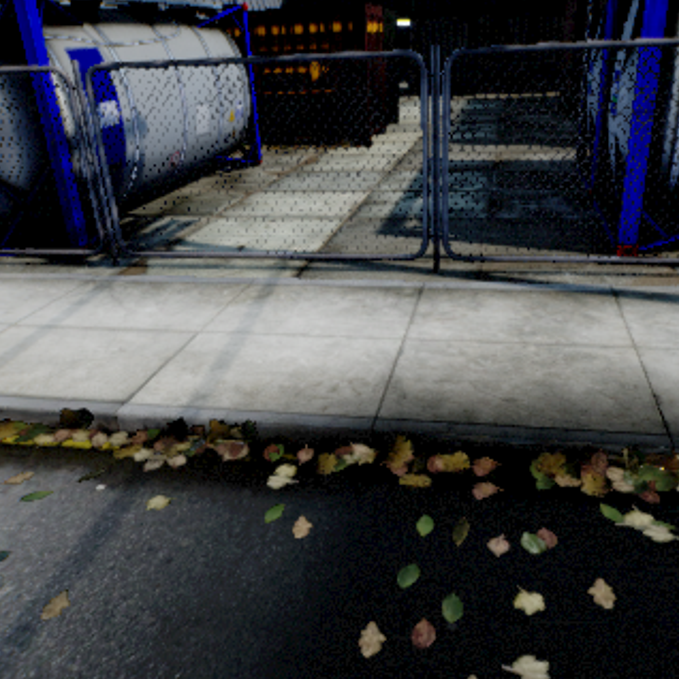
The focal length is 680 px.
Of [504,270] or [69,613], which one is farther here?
[504,270]

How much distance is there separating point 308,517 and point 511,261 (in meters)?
4.15

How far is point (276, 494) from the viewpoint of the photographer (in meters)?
4.16

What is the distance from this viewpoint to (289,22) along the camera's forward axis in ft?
52.1

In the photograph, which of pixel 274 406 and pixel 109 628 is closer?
pixel 109 628

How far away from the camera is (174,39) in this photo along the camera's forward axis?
1129 cm

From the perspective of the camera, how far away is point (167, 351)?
579 cm

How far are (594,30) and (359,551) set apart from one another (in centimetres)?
1063

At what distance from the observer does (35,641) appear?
126 inches

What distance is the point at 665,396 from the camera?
4.57 m

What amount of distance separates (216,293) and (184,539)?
12.0 ft

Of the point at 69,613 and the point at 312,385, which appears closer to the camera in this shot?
the point at 69,613

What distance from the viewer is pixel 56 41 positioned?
8.44m

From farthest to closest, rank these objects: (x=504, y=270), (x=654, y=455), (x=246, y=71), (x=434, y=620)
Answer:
(x=246, y=71) → (x=504, y=270) → (x=654, y=455) → (x=434, y=620)

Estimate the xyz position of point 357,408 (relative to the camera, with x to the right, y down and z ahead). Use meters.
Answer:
(0.13, 0.49, 4.67)

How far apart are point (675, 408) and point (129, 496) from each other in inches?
140

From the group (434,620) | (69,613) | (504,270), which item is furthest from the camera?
(504,270)

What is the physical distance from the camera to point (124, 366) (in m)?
5.56

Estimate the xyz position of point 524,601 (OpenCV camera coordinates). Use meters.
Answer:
(0.89, 1.26, 3.19)

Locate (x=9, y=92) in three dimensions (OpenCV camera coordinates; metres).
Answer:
(-3.55, -2.64, 7.66)

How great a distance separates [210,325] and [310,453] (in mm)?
2225

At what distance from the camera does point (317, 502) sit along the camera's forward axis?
4053 millimetres

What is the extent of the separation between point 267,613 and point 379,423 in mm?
1553
